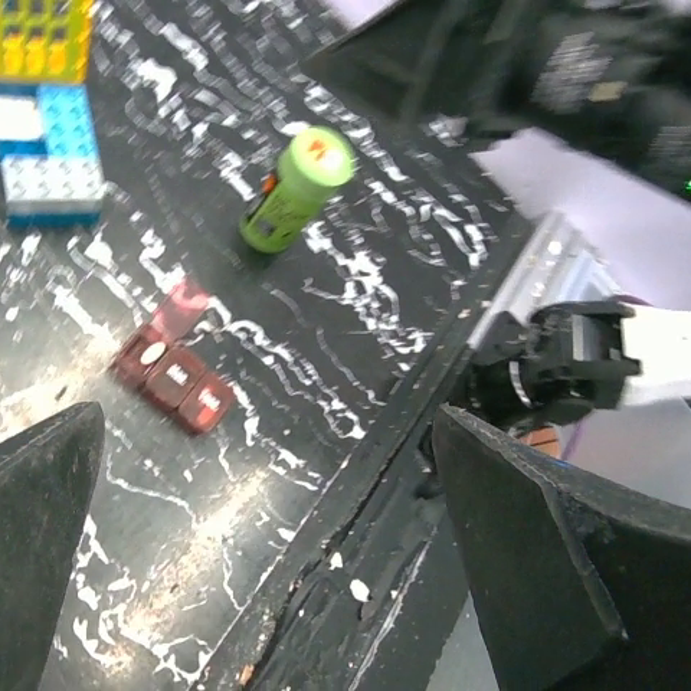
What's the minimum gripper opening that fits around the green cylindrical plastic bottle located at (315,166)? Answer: 44 millimetres
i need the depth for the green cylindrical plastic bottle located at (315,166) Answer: 404 millimetres
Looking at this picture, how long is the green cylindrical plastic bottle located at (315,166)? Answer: 118 millimetres
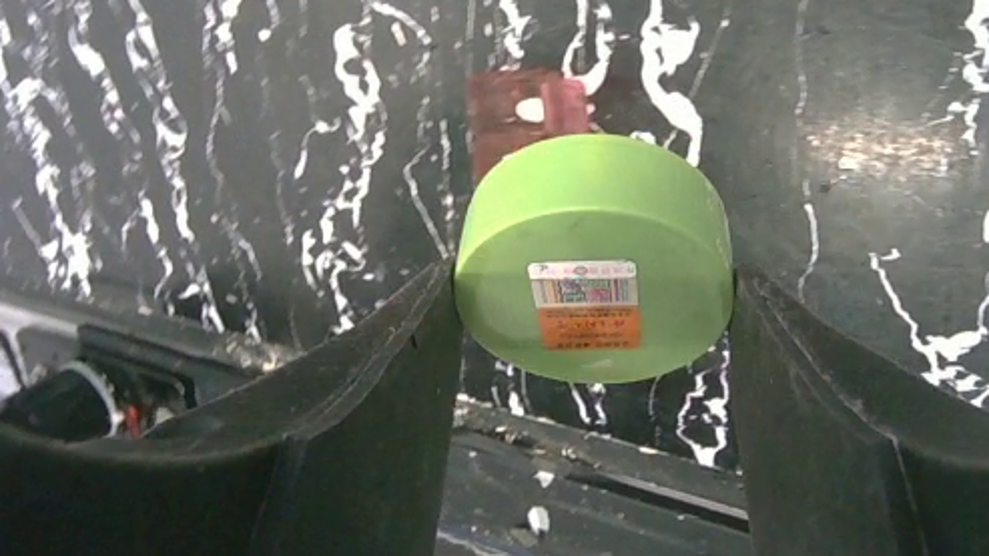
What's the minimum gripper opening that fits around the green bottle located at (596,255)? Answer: 45 millimetres
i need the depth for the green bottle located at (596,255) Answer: 127 millimetres
